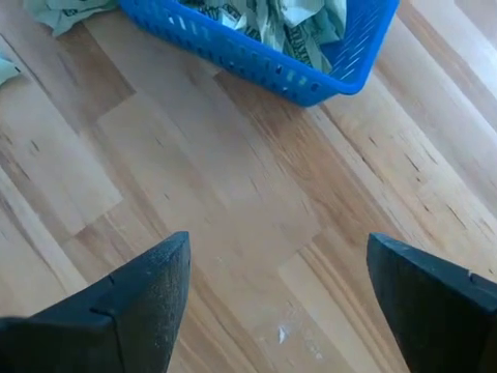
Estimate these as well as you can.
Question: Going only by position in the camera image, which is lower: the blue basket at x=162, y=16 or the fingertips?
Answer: The fingertips.

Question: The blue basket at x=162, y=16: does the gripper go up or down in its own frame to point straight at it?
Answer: Up.

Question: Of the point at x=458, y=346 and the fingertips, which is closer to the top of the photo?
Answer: The fingertips.

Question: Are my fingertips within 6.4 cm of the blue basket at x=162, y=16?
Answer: No.

